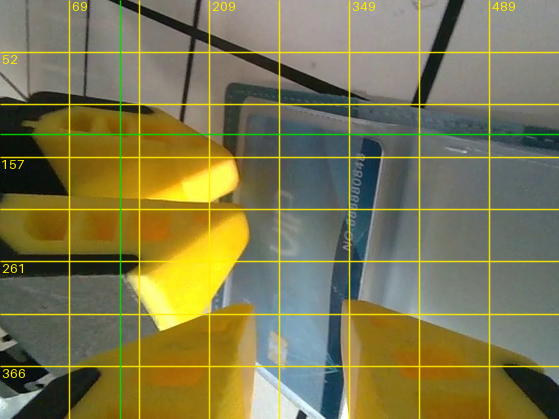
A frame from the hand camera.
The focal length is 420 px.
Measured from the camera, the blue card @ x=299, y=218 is 13.5 centimeters away.
